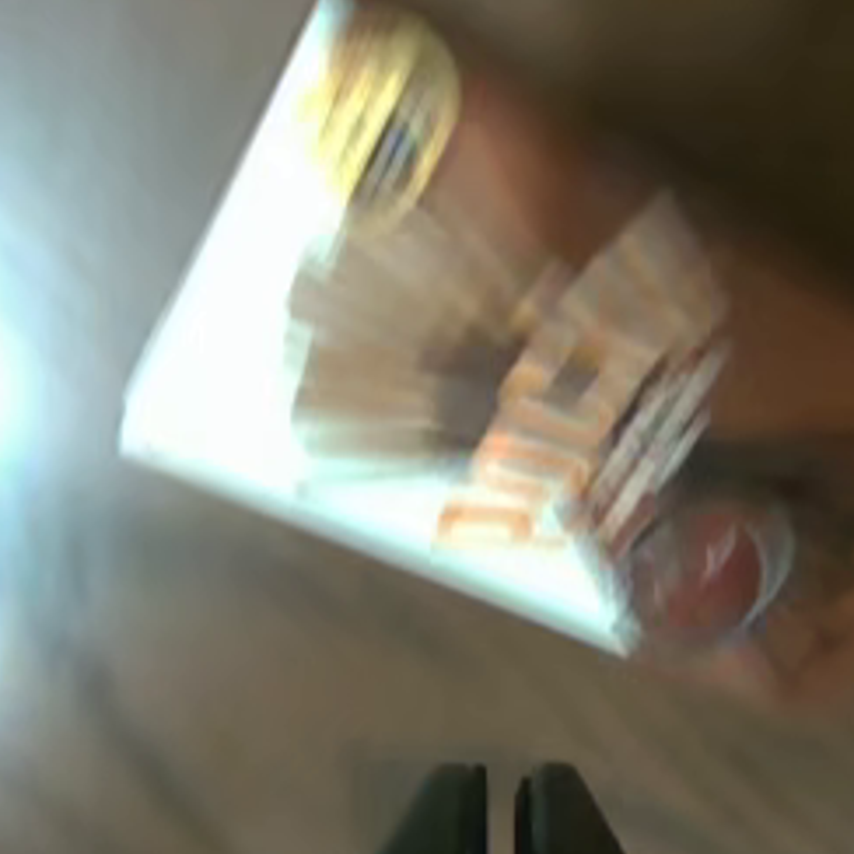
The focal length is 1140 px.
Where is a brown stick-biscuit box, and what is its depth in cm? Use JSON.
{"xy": [512, 379], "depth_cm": 19.3}
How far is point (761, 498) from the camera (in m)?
0.208
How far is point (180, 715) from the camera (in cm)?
23.0
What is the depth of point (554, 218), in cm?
18.6
